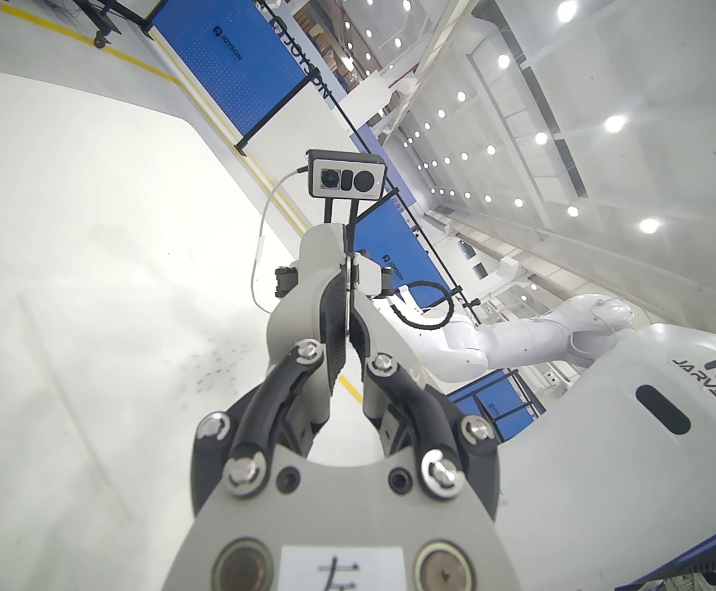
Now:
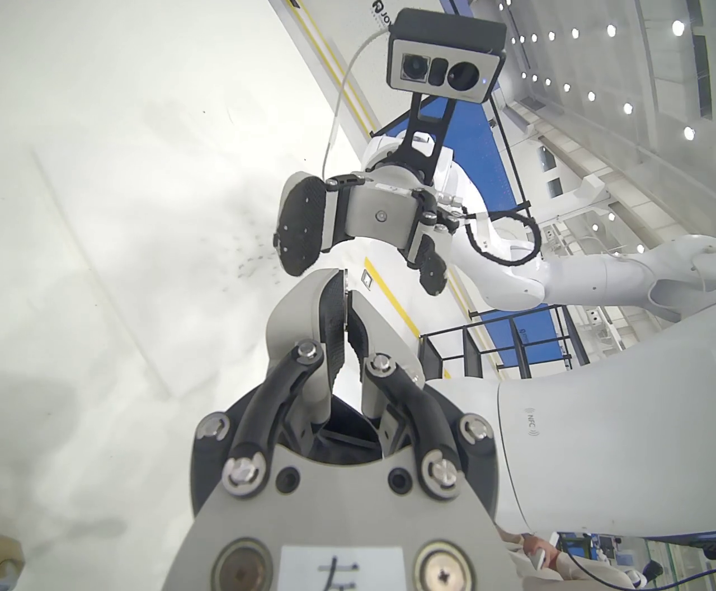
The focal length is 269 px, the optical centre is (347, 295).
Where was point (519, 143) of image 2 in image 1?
[441, 241]
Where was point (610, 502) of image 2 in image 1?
[590, 554]
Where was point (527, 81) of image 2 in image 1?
[436, 195]
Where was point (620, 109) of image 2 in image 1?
[513, 204]
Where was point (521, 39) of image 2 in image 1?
[425, 165]
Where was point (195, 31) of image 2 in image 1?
[162, 193]
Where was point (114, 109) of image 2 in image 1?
[93, 261]
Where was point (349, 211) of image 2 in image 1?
hidden
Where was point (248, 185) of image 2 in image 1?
[207, 309]
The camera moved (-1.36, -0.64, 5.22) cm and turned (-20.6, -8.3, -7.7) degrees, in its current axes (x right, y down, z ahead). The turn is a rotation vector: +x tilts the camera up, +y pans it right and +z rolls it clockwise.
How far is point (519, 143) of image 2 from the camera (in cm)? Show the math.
Match in image 1: (441, 241)
Lens distortion: small
With the camera's turn undone = (441, 241) rotated by (20.6, 8.3, 7.7) degrees = (522, 139)
Parallax in y = 139 − 143 = -4 px, too small to triangulate
Estimated depth ≈ 513.2 cm
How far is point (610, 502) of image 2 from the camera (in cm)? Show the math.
Match in image 1: (590, 554)
Lens distortion: too large to triangulate
Estimated depth ≈ 27.8 cm
